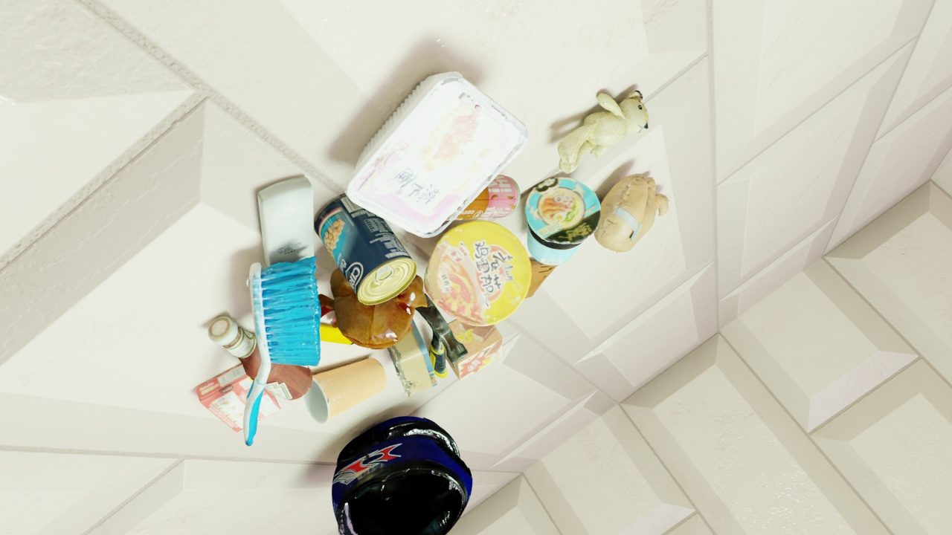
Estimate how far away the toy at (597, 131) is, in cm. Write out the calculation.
Edge pixels: (557, 149), (642, 99)
Real size ≈ 13.3 cm
Size in the image = sqrt((642 - 557)^2 + (149 - 99)^2) = 99 px
Focal length ≈ 680 px
Depth = focal length * real size / size in the image = 680 * 13.3 / 99 = 91.4 cm
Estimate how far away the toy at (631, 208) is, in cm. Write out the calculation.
Edge pixels: (656, 183), (597, 242)
Real size ≈ 14.2 cm
Size in the image = sqrt((656 - 597)^2 + (242 - 183)^2) = 83 px
Depth = focal length * real size / size in the image = 680 * 14.2 / 83 = 116.3 cm
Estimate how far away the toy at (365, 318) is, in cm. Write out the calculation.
Edge pixels: (320, 303), (427, 303)
Real size ≈ 14.1 cm
Size in the image = 427 - 320 = 107 px
Depth = focal length * real size / size in the image = 680 * 14.1 / 107 = 89.6 cm
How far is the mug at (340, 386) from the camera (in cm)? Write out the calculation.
Edge pixels: (306, 405), (382, 365)
Real size ≈ 14.0 cm
Size in the image = sqrt((382 - 306)^2 + (405 - 365)^2) = 86 px
Depth = focal length * real size / size in the image = 680 * 14.0 / 86 = 110.7 cm
